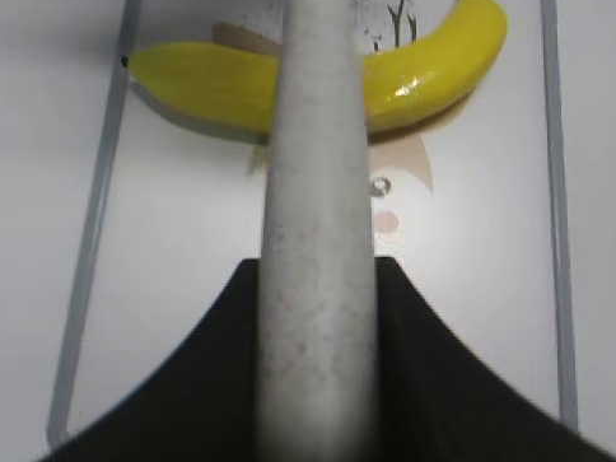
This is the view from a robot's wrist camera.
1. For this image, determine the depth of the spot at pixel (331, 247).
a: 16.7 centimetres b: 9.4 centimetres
b
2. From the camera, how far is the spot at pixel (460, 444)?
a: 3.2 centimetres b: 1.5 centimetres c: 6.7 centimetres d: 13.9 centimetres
c
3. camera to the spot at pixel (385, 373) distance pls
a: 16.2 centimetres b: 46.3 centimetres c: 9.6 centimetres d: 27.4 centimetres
c
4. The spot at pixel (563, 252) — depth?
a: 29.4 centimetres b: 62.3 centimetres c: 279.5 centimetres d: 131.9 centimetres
a
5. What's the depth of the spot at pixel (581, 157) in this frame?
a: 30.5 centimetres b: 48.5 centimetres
a
